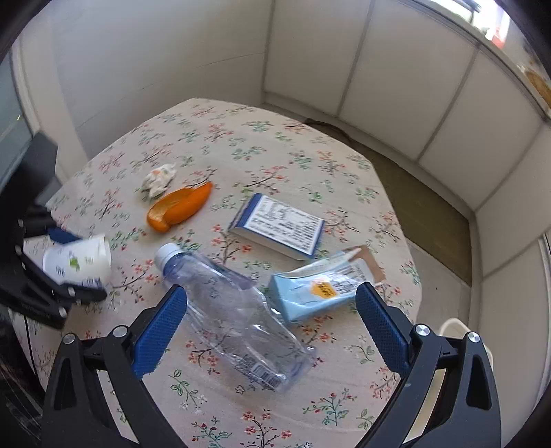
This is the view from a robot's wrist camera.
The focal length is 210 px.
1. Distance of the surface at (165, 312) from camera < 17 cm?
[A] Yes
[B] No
[A]
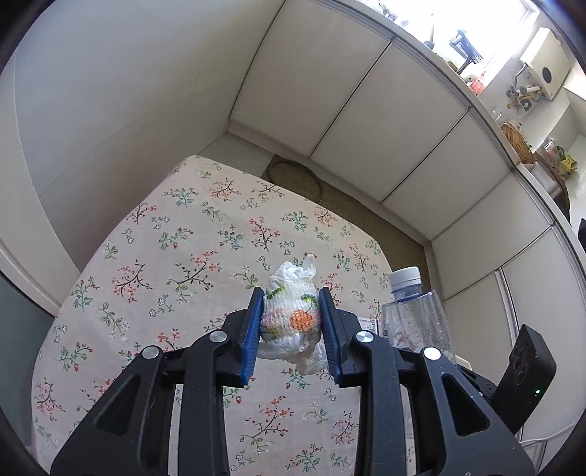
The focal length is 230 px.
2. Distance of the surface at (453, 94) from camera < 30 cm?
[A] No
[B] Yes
[A]
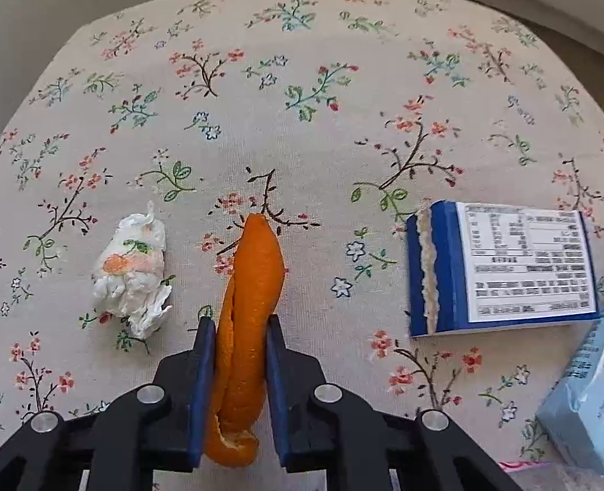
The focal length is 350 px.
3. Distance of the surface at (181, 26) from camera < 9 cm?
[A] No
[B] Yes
[A]
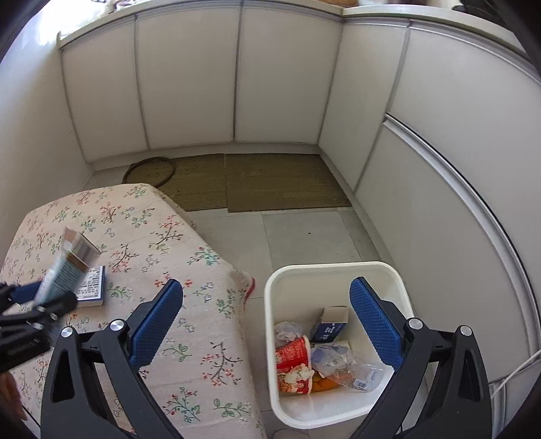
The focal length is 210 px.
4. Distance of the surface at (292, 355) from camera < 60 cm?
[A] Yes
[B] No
[A]
